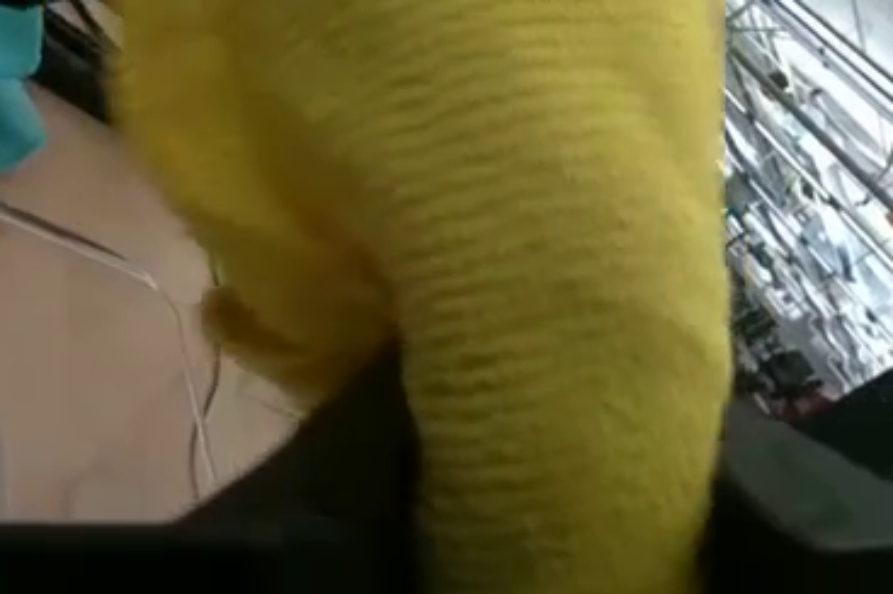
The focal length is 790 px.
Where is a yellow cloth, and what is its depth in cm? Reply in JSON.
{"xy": [421, 107], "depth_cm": 6.9}
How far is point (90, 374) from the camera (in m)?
0.414
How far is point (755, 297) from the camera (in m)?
5.045
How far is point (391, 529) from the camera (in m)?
0.067
